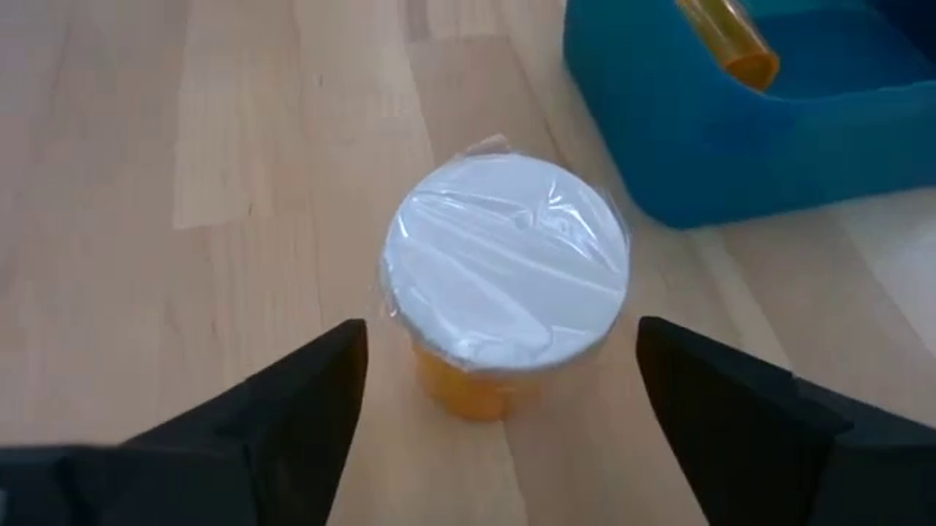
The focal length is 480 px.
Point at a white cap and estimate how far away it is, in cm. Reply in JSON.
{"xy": [505, 268], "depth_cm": 9.0}
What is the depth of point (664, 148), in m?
0.15
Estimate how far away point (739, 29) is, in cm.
16.4
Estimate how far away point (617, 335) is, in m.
0.15
